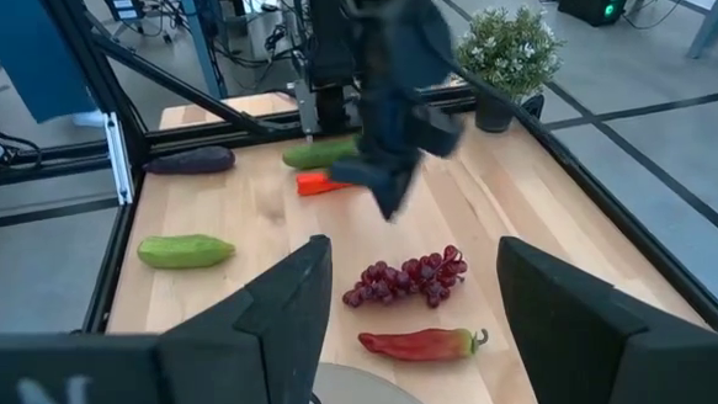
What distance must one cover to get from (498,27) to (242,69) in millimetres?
2492

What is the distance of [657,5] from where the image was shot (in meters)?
3.552

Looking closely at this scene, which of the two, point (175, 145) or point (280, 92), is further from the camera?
point (280, 92)

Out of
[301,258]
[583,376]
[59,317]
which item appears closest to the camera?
[583,376]

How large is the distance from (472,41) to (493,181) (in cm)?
23.8

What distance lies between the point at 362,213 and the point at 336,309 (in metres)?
0.172

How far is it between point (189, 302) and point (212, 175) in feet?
0.856

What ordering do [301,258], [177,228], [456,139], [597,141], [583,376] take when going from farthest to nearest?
[597,141] → [177,228] → [456,139] → [301,258] → [583,376]

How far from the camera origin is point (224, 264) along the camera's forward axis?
56.4cm

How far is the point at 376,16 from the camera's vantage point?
0.348 meters

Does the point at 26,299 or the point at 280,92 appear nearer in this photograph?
the point at 280,92

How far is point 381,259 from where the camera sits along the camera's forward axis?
55.9 cm

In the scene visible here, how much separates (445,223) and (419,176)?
11.4 cm

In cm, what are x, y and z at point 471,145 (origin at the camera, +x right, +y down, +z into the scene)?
(21.0, -10.5, 73.7)

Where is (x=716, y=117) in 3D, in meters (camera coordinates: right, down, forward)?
(2.137, -0.504, 2.282)

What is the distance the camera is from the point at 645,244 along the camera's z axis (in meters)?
0.540

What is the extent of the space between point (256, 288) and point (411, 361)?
40.7 centimetres

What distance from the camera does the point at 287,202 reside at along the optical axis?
2.138ft

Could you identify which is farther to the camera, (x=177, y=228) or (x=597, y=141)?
(x=597, y=141)

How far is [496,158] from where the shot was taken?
2.327 feet

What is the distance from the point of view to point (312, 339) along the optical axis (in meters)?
0.091

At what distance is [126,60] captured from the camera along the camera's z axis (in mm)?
625

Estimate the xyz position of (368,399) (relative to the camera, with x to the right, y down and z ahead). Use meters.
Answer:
(0.011, 0.208, 0.420)
